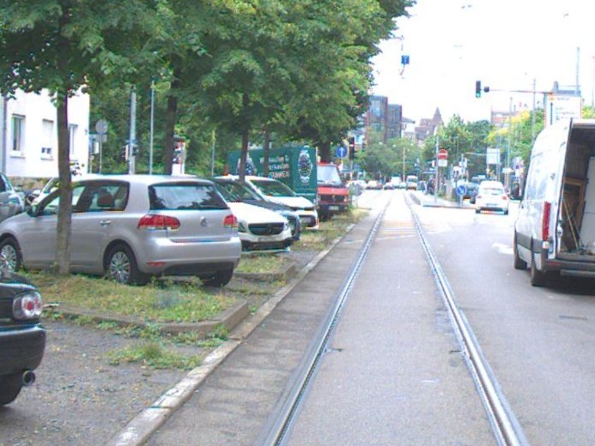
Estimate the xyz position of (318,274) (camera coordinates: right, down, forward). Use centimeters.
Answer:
(34, 81, 2286)

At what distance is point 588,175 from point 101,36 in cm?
978

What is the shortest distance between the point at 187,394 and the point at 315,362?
2.48 m

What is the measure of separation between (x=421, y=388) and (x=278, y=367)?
1.47m

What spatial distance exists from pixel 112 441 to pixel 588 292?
13.9m

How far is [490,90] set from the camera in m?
67.9

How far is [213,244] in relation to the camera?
1842 cm

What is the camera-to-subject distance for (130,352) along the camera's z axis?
37.0 ft

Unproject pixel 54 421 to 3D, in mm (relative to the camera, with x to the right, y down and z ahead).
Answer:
(-1474, 1157, 8725)

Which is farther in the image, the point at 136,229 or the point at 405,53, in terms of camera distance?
the point at 405,53

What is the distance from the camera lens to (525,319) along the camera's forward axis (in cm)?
1623

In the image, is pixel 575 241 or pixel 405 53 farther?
pixel 405 53

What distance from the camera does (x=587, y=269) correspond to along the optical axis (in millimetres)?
20455

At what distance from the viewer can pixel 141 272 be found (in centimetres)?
1826

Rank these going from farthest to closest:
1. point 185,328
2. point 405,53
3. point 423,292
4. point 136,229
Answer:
point 405,53 → point 423,292 → point 136,229 → point 185,328

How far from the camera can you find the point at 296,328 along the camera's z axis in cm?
1468

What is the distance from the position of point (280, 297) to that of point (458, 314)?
2505 mm

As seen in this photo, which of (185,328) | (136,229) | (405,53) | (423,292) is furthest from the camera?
(405,53)

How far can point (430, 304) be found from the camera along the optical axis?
17.9m

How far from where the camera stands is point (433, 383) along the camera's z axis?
10.8 metres

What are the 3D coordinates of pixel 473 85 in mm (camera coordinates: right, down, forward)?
(8677, -6484, 68016)

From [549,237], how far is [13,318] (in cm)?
1344
